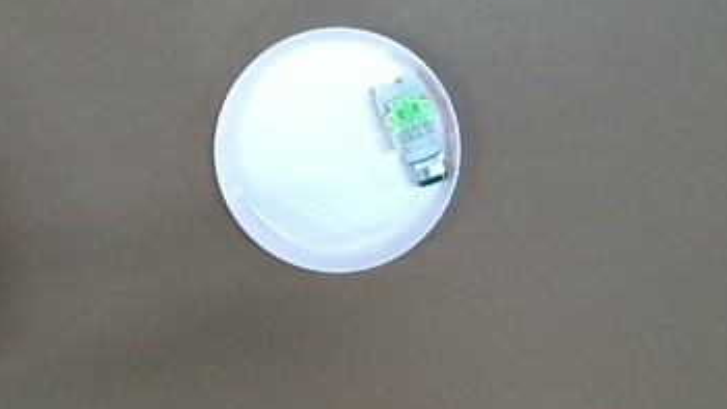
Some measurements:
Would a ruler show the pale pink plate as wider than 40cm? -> no
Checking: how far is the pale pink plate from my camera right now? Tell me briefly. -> 62.2cm from the camera.
